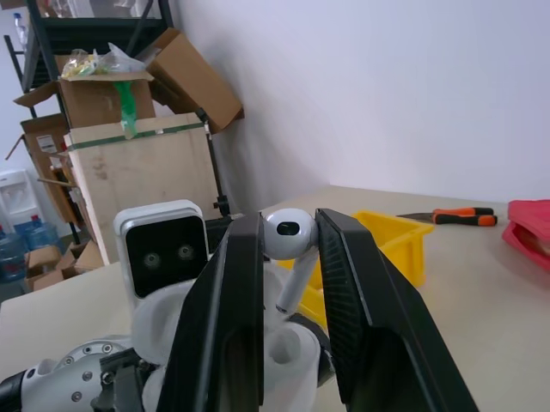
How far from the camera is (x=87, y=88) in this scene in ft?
2.963

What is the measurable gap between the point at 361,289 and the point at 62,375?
0.208 metres

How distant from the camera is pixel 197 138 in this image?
3.398 feet

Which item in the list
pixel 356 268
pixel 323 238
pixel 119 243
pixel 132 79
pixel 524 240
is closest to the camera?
pixel 356 268

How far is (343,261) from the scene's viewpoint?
2.79 inches

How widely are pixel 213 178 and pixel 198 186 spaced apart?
5.8 cm

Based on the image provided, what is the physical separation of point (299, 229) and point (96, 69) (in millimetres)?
991

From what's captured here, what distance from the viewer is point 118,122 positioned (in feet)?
3.120

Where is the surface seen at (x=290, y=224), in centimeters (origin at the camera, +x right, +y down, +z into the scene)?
(0.6, 0.4, 10.0)

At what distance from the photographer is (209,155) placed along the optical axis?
106.2 centimetres

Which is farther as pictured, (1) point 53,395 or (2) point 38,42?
(2) point 38,42

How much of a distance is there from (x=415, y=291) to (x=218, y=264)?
0.040m

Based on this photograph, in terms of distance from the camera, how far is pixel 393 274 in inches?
2.72

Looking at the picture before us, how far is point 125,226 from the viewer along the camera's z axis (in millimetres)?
163

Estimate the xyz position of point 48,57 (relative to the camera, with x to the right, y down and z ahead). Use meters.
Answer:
(-0.697, -0.486, 1.061)

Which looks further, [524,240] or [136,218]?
[524,240]

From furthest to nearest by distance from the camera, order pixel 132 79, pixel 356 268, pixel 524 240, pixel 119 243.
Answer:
pixel 132 79, pixel 524 240, pixel 119 243, pixel 356 268

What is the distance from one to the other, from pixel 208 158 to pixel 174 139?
119 mm

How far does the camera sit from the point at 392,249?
0.373 m

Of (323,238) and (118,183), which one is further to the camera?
(118,183)

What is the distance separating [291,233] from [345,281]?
0.105 feet

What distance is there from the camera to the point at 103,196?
0.925 m

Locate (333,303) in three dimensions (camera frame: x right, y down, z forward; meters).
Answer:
(0.014, 0.021, 0.077)
